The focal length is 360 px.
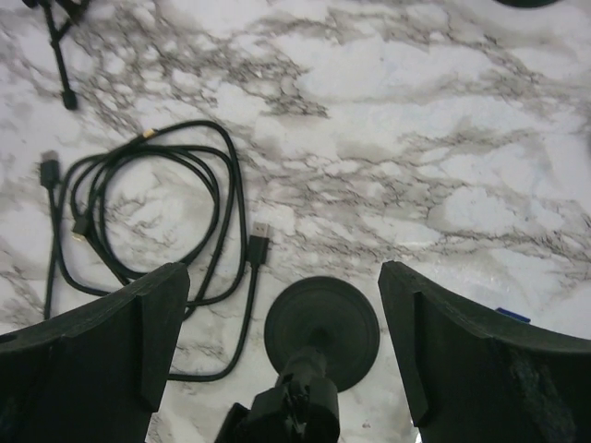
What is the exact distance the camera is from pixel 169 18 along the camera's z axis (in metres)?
0.413

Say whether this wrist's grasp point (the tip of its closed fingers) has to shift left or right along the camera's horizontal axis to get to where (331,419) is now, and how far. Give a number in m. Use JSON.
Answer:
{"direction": "right", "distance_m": 0.018}

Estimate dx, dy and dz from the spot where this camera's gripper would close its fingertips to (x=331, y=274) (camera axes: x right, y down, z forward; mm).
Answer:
(38, 30, 206)

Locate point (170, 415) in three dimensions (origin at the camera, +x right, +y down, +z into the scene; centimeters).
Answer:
(-12.9, 19.4, 36.2)

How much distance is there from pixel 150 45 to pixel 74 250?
9.71 inches

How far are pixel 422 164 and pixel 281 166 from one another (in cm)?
14.1

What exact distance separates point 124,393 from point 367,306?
10.52 inches

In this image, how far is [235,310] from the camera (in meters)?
0.364

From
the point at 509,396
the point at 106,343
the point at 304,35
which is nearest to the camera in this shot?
the point at 509,396

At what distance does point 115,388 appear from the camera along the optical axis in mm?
91

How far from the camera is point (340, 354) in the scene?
0.332m

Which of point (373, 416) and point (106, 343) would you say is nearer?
point (106, 343)

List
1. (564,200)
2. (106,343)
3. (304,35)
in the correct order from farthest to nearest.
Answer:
1. (304,35)
2. (564,200)
3. (106,343)

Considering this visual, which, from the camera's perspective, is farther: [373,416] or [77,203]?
[77,203]

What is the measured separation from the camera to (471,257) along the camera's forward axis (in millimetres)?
339

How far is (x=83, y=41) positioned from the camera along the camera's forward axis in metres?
0.425

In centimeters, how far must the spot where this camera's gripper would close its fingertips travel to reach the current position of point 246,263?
22.2

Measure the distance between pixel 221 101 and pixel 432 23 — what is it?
0.771 ft

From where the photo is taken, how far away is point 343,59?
379 millimetres

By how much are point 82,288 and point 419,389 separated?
0.375 metres

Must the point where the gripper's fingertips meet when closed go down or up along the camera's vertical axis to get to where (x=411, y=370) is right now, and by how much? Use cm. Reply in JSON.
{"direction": "down", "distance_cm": 2.7}

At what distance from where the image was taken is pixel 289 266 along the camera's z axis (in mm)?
362

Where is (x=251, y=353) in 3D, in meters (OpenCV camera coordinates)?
(-0.046, 0.129, 0.357)

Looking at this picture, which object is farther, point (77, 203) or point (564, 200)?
point (77, 203)

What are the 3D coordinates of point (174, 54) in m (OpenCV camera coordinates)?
(-0.140, -0.191, 0.407)

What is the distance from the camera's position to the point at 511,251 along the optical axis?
0.335m

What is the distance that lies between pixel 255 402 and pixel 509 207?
30.5 cm
